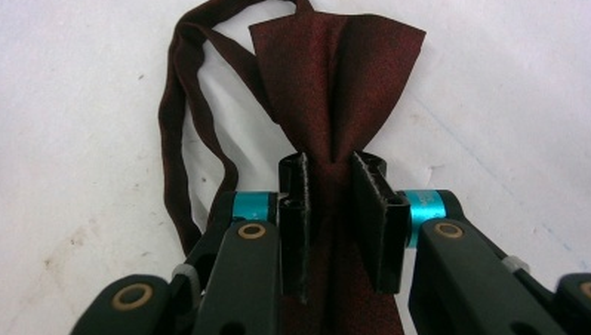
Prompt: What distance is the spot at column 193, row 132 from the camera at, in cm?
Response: 13.3 cm

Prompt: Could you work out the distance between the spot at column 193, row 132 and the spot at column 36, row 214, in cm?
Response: 8.3 cm

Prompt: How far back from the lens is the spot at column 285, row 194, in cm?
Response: 8.7 cm

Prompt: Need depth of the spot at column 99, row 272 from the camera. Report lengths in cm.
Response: 13.4 cm

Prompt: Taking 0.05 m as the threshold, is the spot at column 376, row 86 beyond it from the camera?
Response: yep

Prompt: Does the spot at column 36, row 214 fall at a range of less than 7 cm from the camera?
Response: nope

